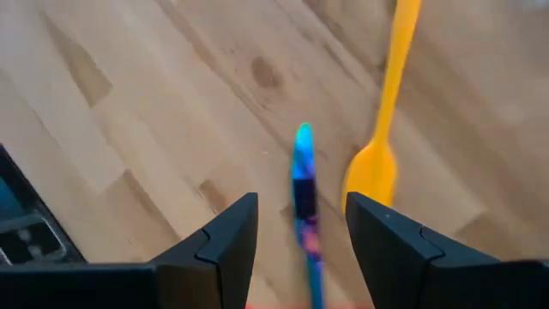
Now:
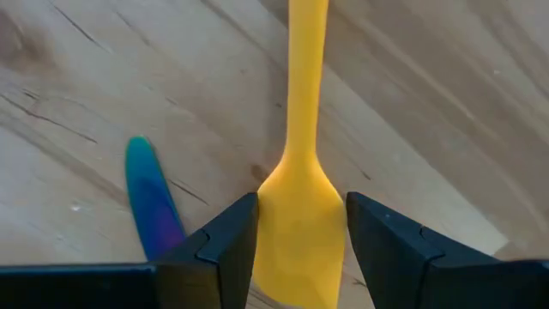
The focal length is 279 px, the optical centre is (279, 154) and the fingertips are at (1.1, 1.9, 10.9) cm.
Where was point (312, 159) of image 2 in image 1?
[385, 145]
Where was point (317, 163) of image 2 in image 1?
[388, 148]
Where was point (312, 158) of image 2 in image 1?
[385, 145]
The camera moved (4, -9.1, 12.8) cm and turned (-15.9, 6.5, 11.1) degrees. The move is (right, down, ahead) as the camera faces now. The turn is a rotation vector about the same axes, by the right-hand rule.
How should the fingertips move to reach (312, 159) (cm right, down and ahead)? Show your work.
Match in image 1: (385, 145)
Lens distortion: small
Without the rotation = (385, 145) rotated by (15.9, -6.5, -11.1) degrees = (344, 49)
Parallax in y = 49 - 159 = -110 px
Pixels from centre = 49 - 154 = -105 px
Depth = (focal length * move down - pixels from centre * move ahead) / parallax = (279 * (-9.1) - (-105) * 12.8) / (-110) = (-2538.9 - (-1344)) / (-110) = -1194.9 / (-110) = 10.9 cm
Right of the camera = (x - centre x) * depth / focal length = (312 - 279) * 10.9 / 279 = 1.3 cm
Down from the camera = (y - centre y) * depth / focal length = (159 - 154) * 10.9 / 279 = 0.2 cm
Offset = (right, down, depth) - fingertips = (1.3, 0.2, 10.9) - (1.1, 1.9, 10.9) = (0.2, -1.7, 0.0) cm
Between the fingers? maybe
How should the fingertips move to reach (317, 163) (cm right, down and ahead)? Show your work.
Match in image 1: (388, 148)
Lens distortion: small
Without the rotation = (388, 148) rotated by (15.9, -6.5, -11.1) degrees = (347, 51)
Parallax in y = 51 - 163 = -112 px
Pixels from centre = 51 - 154 = -103 px
Depth = (focal length * move down - pixels from centre * move ahead) / parallax = (279 * (-9.1) - (-103) * 12.8) / (-112) = (-2538.9 - (-1318.4)) / (-112) = -1220.5 / (-112) = 10.9 cm
Right of the camera = (x - centre x) * depth / focal length = (317 - 279) * 10.9 / 279 = 1.5 cm
Down from the camera = (y - centre y) * depth / focal length = (163 - 154) * 10.9 / 279 = 0.4 cm
Offset = (right, down, depth) - fingertips = (1.5, 0.4, 10.9) - (1.1, 1.9, 10.9) = (0.4, -1.5, 0.0) cm
Between the fingers? maybe
